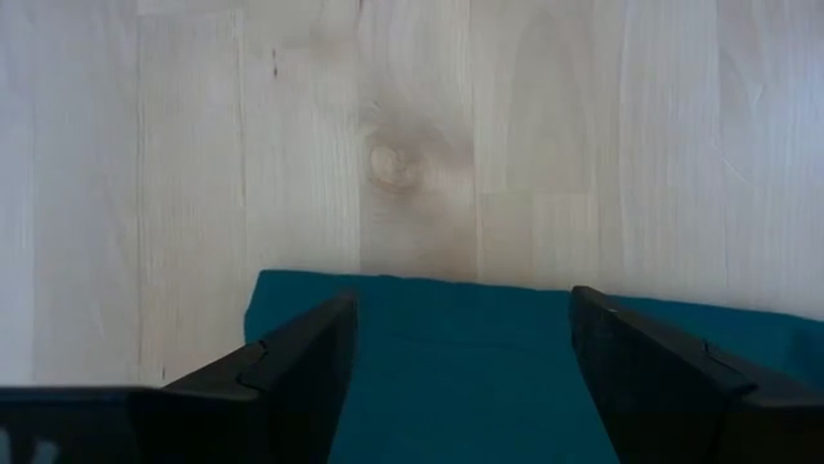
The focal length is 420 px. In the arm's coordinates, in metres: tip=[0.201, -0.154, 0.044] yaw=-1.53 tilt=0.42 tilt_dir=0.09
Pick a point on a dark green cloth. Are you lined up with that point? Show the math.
Dark green cloth: pixel (449, 374)
Where the gripper would land: (447, 296)
Gap right in the image ~ 0.000 m
Gap up in the image ~ -0.027 m
Image right, in the arm's axes = (cos(yaw), sin(yaw)) = (cos(-1.53), sin(-1.53)) = (0.041, -0.999)
Image up, in the arm's axes = (-sin(yaw), cos(yaw)) = (0.999, 0.041)
Move = gap right * image right + gap up * image up = 0.000 * (0.041, -0.999) + (-0.027) * (0.999, 0.041) = (-0.027, -0.001) m
Goal = tip + move = (0.201, -0.154) + (-0.027, -0.001) = (0.174, -0.155) m
Distance to move = sqrt((-0.027)**2 + (-0.001)**2) = 0.027 m
Lined up (within 0.02 m)? 0.027 >= 0.02, so no
